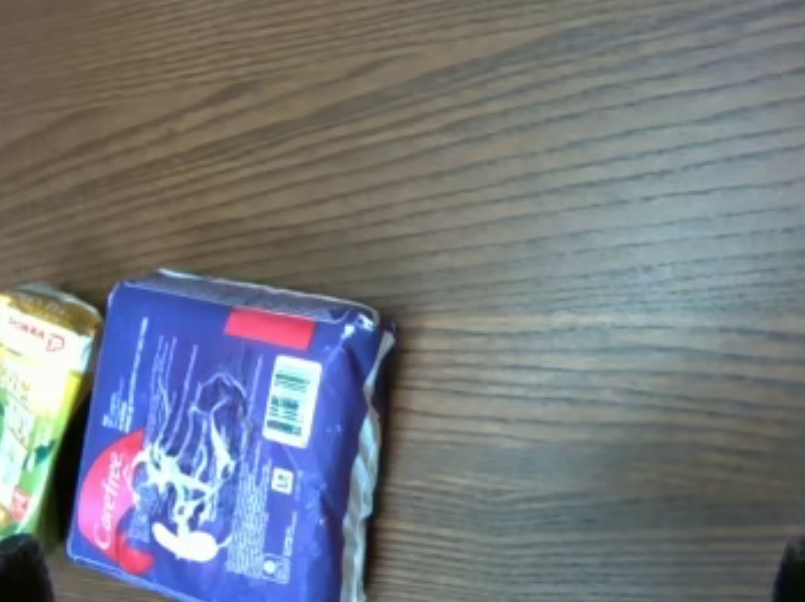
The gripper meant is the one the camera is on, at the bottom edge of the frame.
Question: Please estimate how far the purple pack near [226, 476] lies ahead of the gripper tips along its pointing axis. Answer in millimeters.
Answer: 164 mm

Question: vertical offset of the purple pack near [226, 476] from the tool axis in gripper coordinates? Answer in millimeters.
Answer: down 110 mm

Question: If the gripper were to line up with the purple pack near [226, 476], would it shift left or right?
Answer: left

